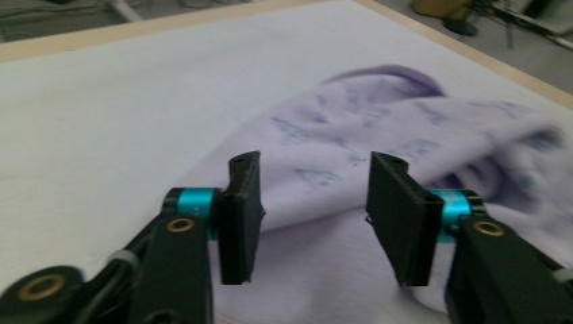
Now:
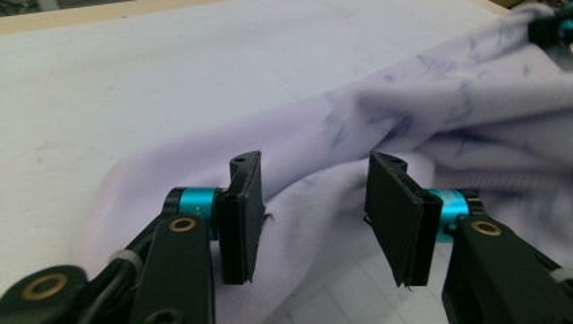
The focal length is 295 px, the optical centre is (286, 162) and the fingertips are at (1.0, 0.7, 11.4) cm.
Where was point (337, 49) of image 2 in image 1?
[280, 74]
